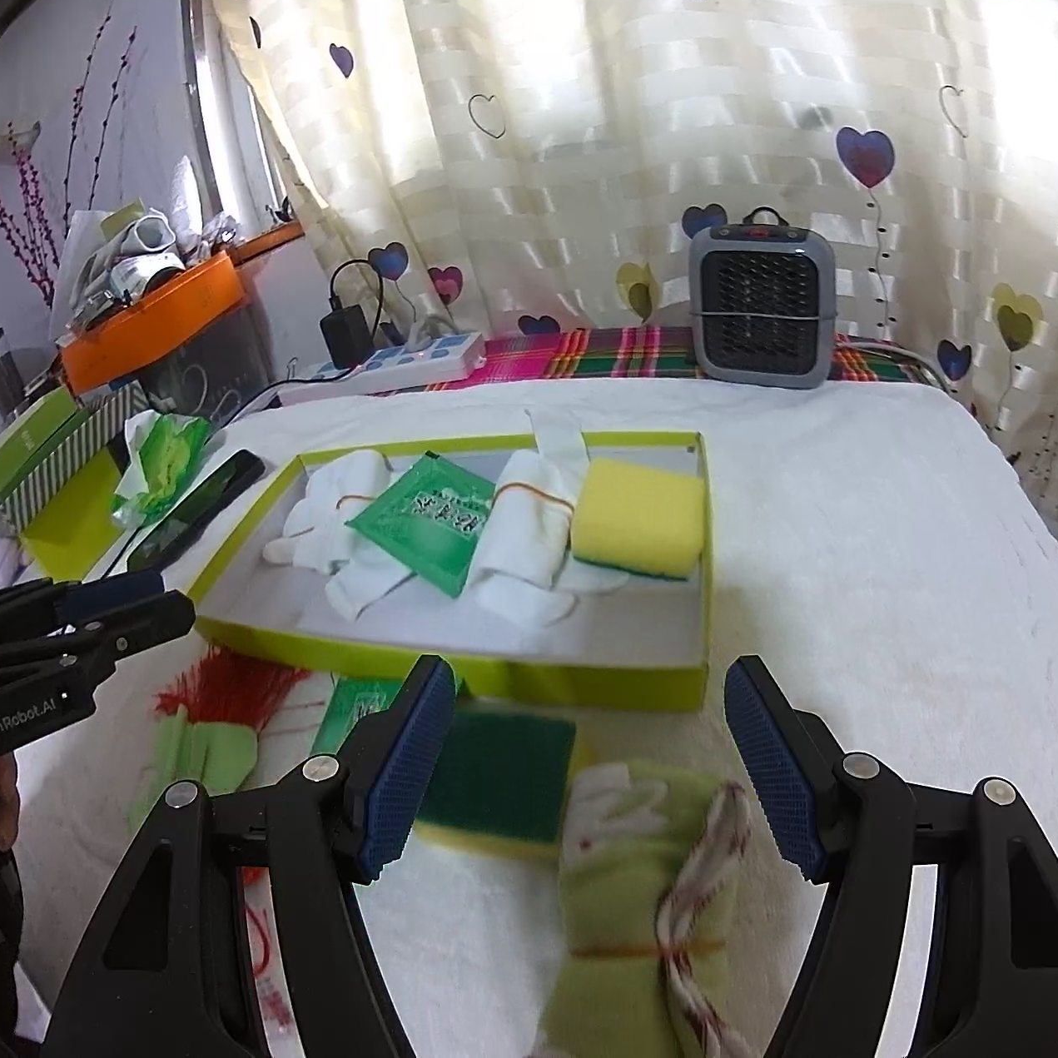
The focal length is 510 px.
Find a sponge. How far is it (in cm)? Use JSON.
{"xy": [637, 519], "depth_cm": 23.5}
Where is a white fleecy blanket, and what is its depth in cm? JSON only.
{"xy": [886, 563], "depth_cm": 23.0}
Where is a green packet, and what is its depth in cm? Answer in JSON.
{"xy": [429, 519], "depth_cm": 26.8}
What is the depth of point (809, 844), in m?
0.064
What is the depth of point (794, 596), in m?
0.223
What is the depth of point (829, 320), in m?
0.338
